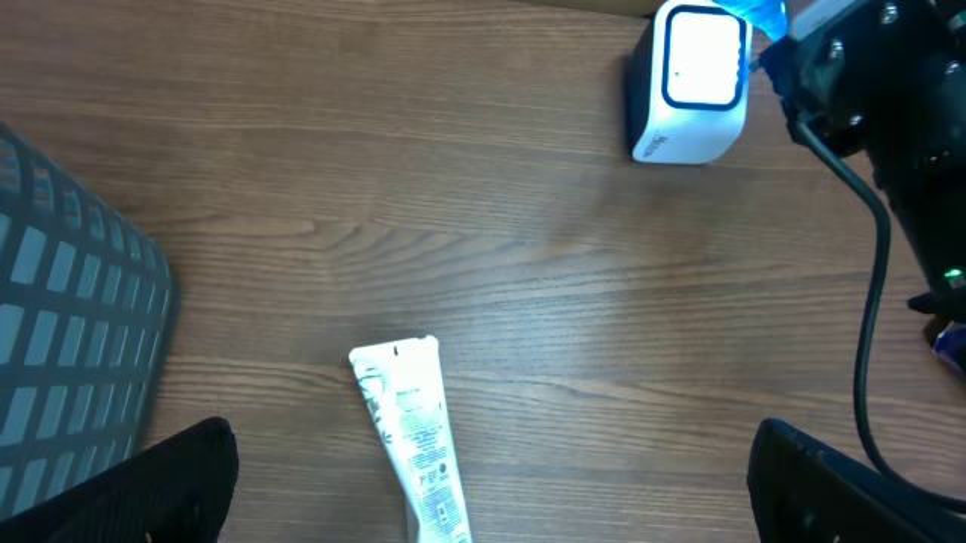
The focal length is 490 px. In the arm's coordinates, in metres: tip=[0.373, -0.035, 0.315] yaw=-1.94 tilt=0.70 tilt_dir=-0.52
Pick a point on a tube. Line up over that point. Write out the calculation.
Tube: pixel (394, 367)
Going straight down, the gripper lands at: (436, 404)
Gap right in the picture ≈ -0.034 m
Gap up in the picture ≈ 0.029 m
Picture right, in the arm's axes = (cos(yaw), sin(yaw)) = (cos(-1.94), sin(-1.94)) = (-0.361, -0.933)
Picture up, in the arm's axes = (-sin(yaw), cos(yaw)) = (0.933, -0.361)
Move = gap right × picture right + gap up × picture up = -0.034 × (-0.361, -0.933) + 0.029 × (0.933, -0.361) = (0.039, 0.021) m
Goal = tip + move = (0.373, -0.035) + (0.039, 0.021) = (0.412, -0.014) m
Distance to move = √(0.039² + 0.021²) = 0.044 m
Lined up before the move (within 0.02 m)? 0.044 ≥ 0.02, so no
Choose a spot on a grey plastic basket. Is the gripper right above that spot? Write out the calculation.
Grey plastic basket: pixel (88, 293)
Going straight down, the gripper lands at: (436, 404)
Gap right in the picture ≈ -0.196 m
Gap up in the picture ≈ 0.060 m
Picture right, in the arm's axes = (cos(yaw), sin(yaw)) = (cos(-1.94), sin(-1.94)) = (-0.361, -0.933)
Picture up, in the arm's axes = (-sin(yaw), cos(yaw)) = (0.933, -0.361)
Move = gap right × picture right + gap up × picture up = -0.196 × (-0.361, -0.933) + 0.060 × (0.933, -0.361) = (0.127, 0.161) m
Goal = tip + move = (0.373, -0.035) + (0.127, 0.161) = (0.500, 0.126) m
Distance to move = √(0.127² + 0.161²) = 0.205 m
Lined up (within 0.02 m)? 0.205 ≥ 0.02, so no
